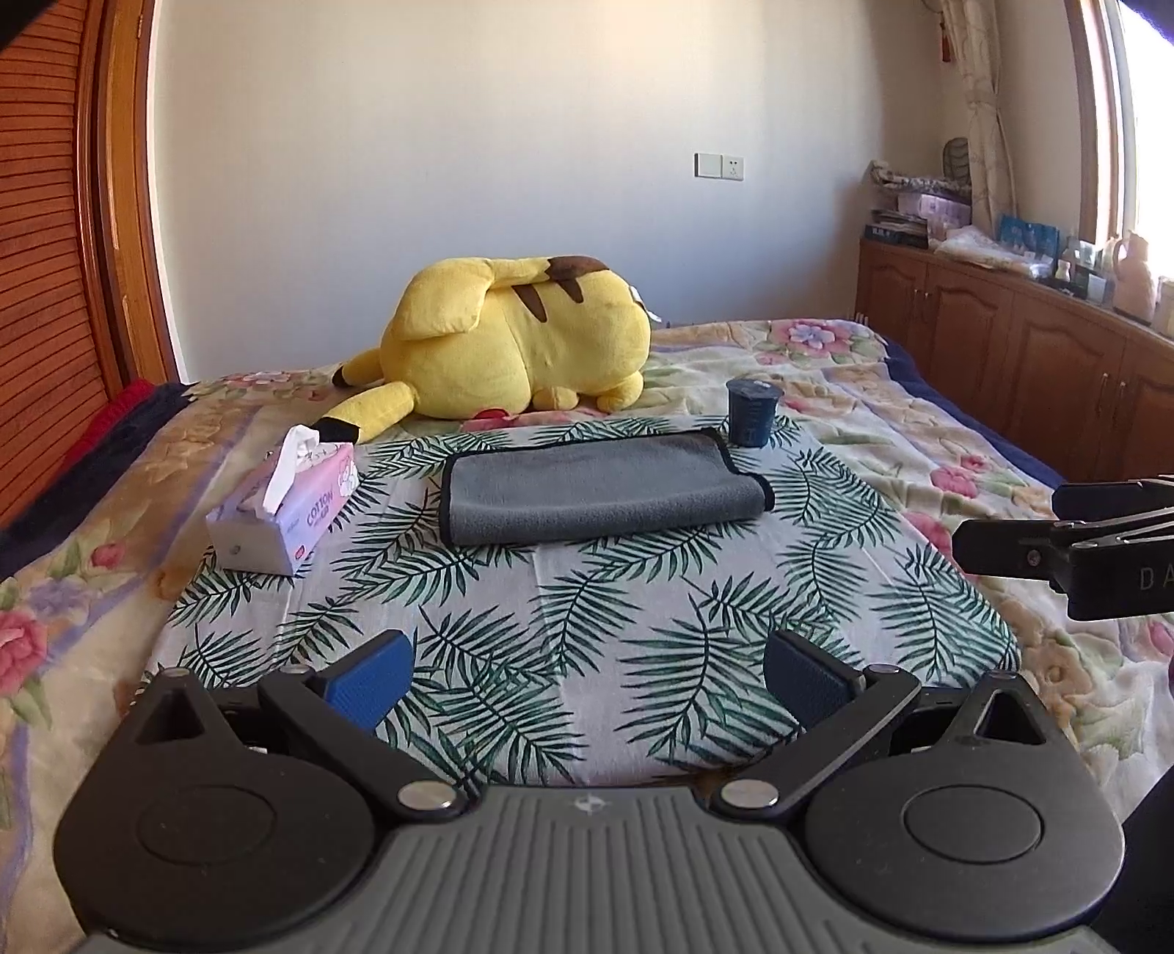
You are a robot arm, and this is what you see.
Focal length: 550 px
Would a person facing the camera see the yellow plush toy to the right of the dark blue cup?
yes
If this photo were mirrored left-to-right, would the yellow plush toy appear on the left or right of the dark blue cup?
right
Would it be a mistake to say the dark blue cup is bigger than the yellow plush toy?
yes
